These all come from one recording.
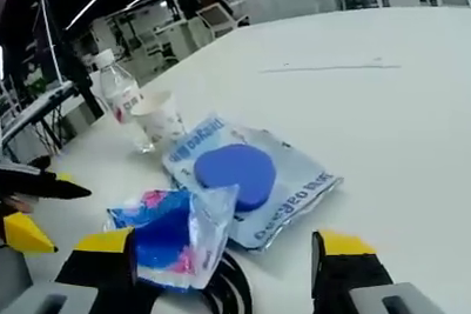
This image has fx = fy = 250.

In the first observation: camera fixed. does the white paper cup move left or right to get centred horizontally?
right

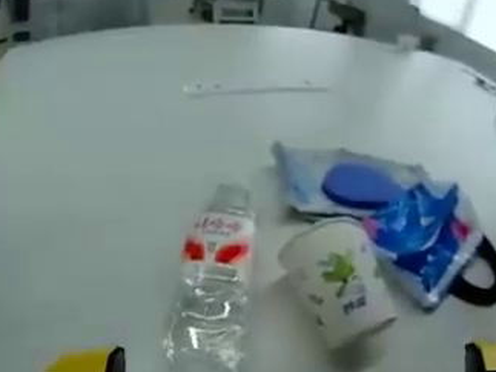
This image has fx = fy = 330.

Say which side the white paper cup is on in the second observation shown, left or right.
right

